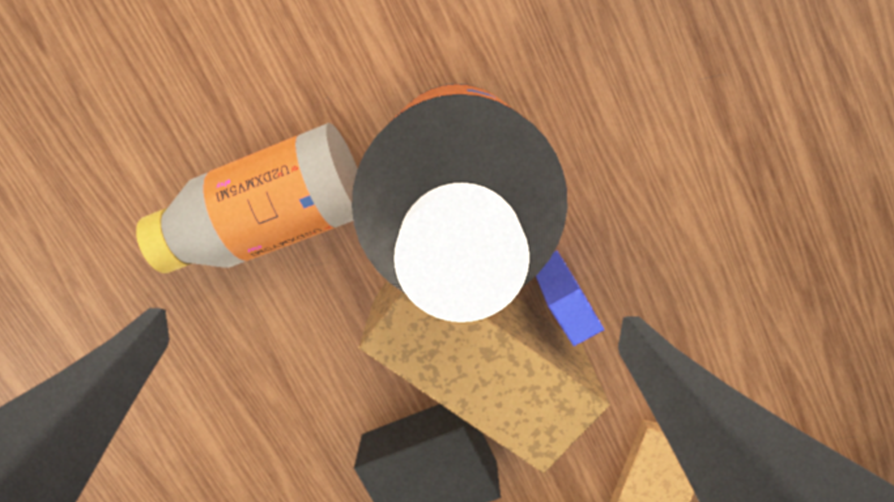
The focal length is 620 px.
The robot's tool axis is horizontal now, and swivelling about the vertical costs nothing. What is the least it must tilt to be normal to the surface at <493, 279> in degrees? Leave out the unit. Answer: 90
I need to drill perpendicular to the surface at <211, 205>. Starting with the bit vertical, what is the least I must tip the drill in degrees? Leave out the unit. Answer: 24
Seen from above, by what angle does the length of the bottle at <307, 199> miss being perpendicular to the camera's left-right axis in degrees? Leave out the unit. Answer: 69
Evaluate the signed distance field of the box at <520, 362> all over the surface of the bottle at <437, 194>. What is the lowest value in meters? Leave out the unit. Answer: 0.010
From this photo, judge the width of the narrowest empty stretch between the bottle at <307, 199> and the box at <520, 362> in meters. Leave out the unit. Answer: 0.030
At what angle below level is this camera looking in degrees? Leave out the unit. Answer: 73
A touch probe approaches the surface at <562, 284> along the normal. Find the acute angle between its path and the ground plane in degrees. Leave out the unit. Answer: 0
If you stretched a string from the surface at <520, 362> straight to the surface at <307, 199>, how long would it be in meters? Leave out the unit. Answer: 0.117
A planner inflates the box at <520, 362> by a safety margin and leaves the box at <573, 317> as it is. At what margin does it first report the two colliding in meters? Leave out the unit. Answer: 0.011
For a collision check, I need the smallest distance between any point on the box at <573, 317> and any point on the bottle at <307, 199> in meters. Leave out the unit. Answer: 0.088
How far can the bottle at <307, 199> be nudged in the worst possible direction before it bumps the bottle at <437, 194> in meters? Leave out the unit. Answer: 0.015
